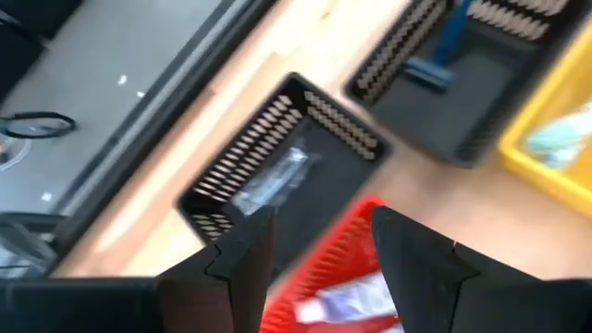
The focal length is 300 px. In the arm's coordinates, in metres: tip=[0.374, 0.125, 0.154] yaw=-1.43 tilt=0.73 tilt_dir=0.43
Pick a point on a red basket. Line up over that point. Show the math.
Red basket: pixel (342, 260)
Going straight down, the gripper lands at: (358, 253)
Gap right in the image ≈ -0.013 m
Gap up in the image ≈ -0.005 m
Image right, in the arm's axes = (cos(yaw), sin(yaw)) = (cos(-1.43), sin(-1.43)) = (0.140, -0.990)
Image up, in the arm's axes = (-sin(yaw), cos(yaw)) = (0.990, 0.140)
Move = gap right × image right + gap up × image up = -0.013 × (0.140, -0.990) + (-0.005) × (0.990, 0.140) = (-0.007, 0.012) m
New position = tip + move = (0.374, 0.125) + (-0.007, 0.012) = (0.367, 0.137) m
Length of the move = √((-0.007)² + 0.012²) = 0.014 m
Lined up to begin with (within 0.02 m)? 0.014 < 0.02, so yes
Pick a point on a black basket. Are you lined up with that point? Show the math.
Black basket: pixel (453, 120)
Going straight down, the gripper lands at: (358, 253)
Gap right in the image ≈ 0.092 m
Gap up in the image ≈ 0.110 m
Image right, in the arm's axes = (cos(yaw), sin(yaw)) = (cos(-1.43), sin(-1.43)) = (0.140, -0.990)
Image up, in the arm's axes = (-sin(yaw), cos(yaw)) = (0.990, 0.140)
Move = gap right × image right + gap up × image up = 0.092 × (0.140, -0.990) + 0.110 × (0.990, 0.140) = (0.122, -0.076) m
New position = tip + move = (0.374, 0.125) + (0.122, -0.076) = (0.496, 0.049) m
Length of the move = √(0.122² + (-0.076)²) = 0.144 m
Lined up (within 0.02 m)? 0.144 ≥ 0.02, so no
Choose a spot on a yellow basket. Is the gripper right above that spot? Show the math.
Yellow basket: pixel (564, 92)
Going straight down, the gripper lands at: (358, 253)
Gap right in the image ≈ 0.158 m
Gap up in the image ≈ 0.106 m
Image right, in the arm's axes = (cos(yaw), sin(yaw)) = (cos(-1.43), sin(-1.43)) = (0.140, -0.990)
Image up, in the arm's axes = (-sin(yaw), cos(yaw)) = (0.990, 0.140)
Move = gap right × image right + gap up × image up = 0.158 × (0.140, -0.990) + 0.106 × (0.990, 0.140) = (0.127, -0.142) m
New position = tip + move = (0.374, 0.125) + (0.127, -0.142) = (0.501, -0.017) m
Length of the move = √(0.127² + (-0.142)²) = 0.191 m
Lined up (within 0.02 m)? 0.191 ≥ 0.02, so no
